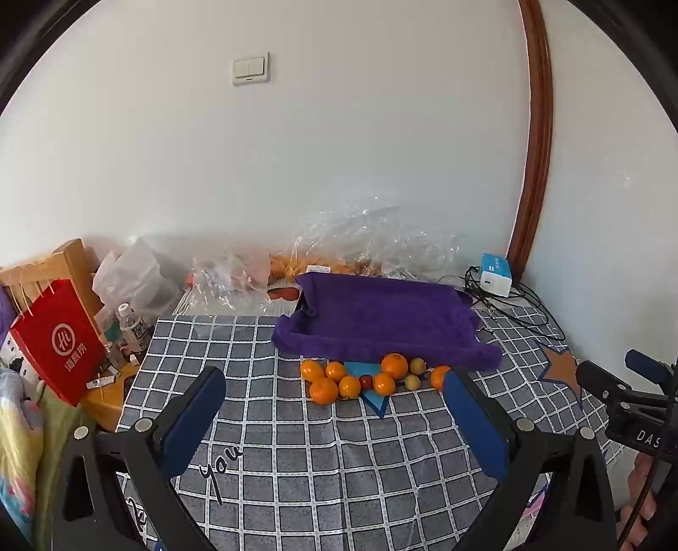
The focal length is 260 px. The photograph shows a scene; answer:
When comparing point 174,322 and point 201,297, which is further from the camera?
point 201,297

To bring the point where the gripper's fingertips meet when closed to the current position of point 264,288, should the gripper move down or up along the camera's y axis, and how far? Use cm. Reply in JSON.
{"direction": "up", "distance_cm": 4.6}

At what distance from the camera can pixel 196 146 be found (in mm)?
504

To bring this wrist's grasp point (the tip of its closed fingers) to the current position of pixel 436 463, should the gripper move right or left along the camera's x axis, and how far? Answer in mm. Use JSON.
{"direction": "right", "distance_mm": 128}

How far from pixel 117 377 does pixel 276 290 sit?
0.531 m

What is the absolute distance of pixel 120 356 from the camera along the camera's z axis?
0.541 metres

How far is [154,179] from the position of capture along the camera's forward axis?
1.723 feet

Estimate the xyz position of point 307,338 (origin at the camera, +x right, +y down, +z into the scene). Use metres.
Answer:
(-0.043, 0.070, 0.408)

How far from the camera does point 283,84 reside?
1.476ft

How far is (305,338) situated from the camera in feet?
1.339

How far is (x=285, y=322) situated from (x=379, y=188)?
40.9 centimetres

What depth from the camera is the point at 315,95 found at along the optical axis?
473 millimetres

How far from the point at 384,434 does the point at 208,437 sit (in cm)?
23.3

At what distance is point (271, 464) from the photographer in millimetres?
260

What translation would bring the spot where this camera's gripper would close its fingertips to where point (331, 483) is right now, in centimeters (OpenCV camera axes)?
(-0.4, 18.5, 11.5)

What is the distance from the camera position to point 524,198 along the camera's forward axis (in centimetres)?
60.6

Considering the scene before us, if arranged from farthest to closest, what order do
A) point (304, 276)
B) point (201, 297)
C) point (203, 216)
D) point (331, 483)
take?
point (203, 216)
point (304, 276)
point (201, 297)
point (331, 483)

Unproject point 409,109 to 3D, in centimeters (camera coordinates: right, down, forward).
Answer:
(18.2, -45.0, 50.1)

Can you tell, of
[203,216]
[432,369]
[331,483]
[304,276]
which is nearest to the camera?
[331,483]

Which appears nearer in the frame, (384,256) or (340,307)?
(340,307)

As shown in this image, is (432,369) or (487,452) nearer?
(487,452)

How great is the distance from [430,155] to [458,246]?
0.820 feet

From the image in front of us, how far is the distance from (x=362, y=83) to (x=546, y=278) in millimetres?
735

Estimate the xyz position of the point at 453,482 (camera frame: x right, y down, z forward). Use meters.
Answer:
(0.147, 0.234, 0.237)

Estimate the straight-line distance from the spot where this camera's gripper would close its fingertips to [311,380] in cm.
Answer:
25.7

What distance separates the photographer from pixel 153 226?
594 millimetres

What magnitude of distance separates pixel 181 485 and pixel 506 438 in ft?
1.127
